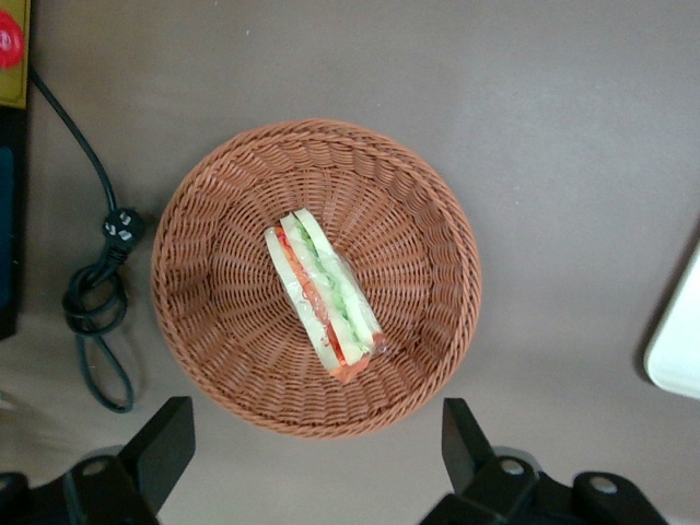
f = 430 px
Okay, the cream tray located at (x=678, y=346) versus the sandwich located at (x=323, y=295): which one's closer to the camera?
The sandwich
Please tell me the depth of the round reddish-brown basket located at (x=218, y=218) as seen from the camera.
Around 402 mm
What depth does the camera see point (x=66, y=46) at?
Around 383 mm
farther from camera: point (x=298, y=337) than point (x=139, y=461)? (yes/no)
Yes
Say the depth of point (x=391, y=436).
Around 468 mm
